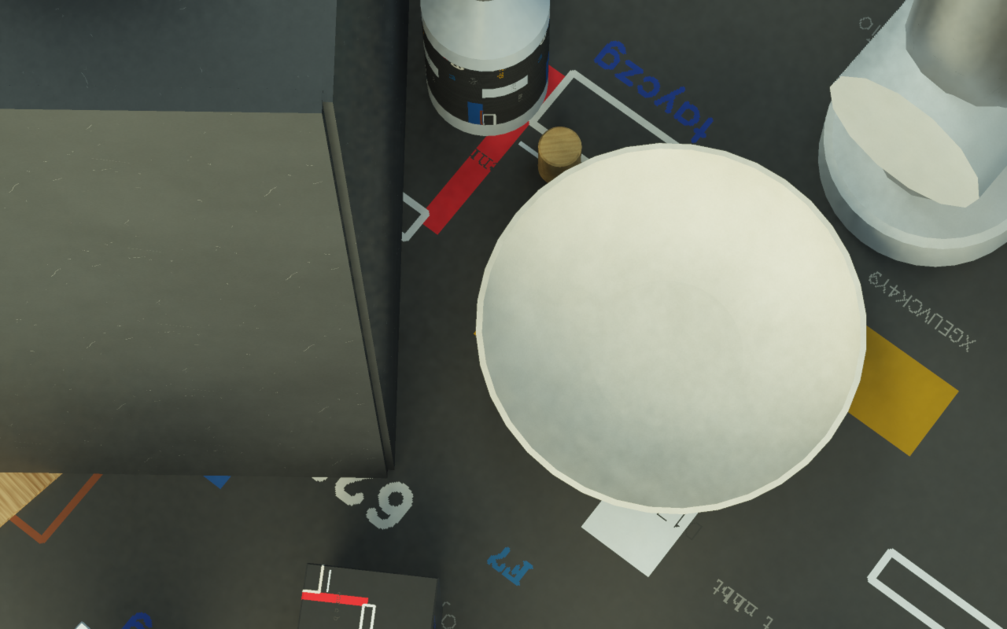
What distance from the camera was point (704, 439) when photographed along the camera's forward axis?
4.520ft

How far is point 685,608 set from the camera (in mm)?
1355

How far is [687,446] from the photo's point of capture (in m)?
1.38

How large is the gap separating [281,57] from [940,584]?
22.32 inches

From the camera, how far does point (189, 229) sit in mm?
1032

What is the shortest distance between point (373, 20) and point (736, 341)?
0.34 metres

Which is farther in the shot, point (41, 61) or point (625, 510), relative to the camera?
point (625, 510)

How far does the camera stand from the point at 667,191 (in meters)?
1.40

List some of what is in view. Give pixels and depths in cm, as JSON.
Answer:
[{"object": "bowl", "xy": [671, 329], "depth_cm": 139.7}]

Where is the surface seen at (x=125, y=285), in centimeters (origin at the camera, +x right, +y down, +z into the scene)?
(-15.2, -1.2, 109.6)

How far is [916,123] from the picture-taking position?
1.28 metres

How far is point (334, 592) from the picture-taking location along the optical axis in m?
1.28

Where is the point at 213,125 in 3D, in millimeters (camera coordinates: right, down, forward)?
(-99, -65, 933)

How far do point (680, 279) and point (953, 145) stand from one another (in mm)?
193

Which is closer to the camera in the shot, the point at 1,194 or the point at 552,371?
the point at 1,194

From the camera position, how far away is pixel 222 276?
108.3 centimetres

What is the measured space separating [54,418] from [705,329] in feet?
1.11

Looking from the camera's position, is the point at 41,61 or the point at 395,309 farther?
the point at 395,309
